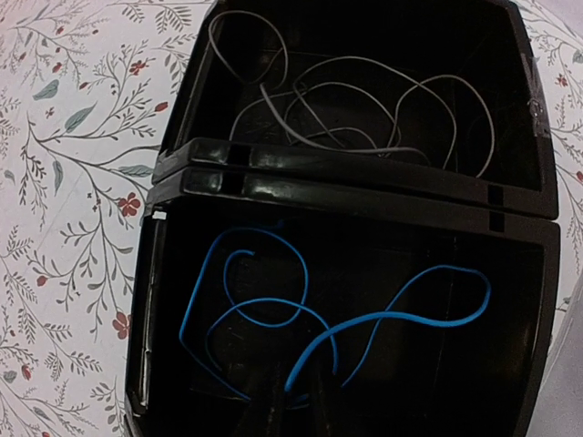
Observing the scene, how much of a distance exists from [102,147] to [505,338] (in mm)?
252

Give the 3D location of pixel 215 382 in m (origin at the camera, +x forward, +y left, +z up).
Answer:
(0.155, 0.043, -0.094)

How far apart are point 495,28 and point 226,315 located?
21.0 cm

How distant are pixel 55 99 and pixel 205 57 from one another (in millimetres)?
161

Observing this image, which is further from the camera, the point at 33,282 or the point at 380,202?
the point at 33,282

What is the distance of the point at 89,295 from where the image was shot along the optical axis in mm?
167

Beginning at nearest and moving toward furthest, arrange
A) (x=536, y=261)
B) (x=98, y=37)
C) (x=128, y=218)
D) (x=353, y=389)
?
(x=536, y=261) → (x=353, y=389) → (x=128, y=218) → (x=98, y=37)

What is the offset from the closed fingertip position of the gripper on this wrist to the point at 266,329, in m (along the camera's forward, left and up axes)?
(0.067, 0.015, -0.008)

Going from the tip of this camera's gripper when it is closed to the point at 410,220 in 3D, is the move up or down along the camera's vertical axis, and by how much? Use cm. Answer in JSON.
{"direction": "up", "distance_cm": 5.1}

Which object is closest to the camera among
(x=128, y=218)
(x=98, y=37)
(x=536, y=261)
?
(x=536, y=261)

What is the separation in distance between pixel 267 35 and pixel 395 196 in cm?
13.7

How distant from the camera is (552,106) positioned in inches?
7.16

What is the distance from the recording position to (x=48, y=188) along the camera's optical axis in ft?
0.59

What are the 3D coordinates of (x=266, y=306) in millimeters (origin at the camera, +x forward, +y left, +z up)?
(162, 14, -48)

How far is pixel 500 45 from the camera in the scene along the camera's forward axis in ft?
0.38

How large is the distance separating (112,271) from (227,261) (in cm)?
7.7

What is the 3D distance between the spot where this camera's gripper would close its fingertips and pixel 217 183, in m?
0.07

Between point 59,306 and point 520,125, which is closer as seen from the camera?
point 520,125

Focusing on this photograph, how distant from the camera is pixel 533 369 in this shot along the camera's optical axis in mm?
81

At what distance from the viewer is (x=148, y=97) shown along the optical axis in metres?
0.19

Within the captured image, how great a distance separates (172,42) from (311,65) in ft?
0.36

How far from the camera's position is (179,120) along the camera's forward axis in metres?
0.14

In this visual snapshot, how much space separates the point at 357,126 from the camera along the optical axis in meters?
0.17

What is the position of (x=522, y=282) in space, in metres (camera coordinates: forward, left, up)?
(0.096, -0.089, -0.026)

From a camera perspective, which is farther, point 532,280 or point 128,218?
point 128,218

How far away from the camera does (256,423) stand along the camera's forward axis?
0.06 meters

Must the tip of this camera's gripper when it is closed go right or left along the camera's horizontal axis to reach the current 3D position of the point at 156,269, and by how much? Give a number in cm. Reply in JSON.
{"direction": "left", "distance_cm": 6.1}
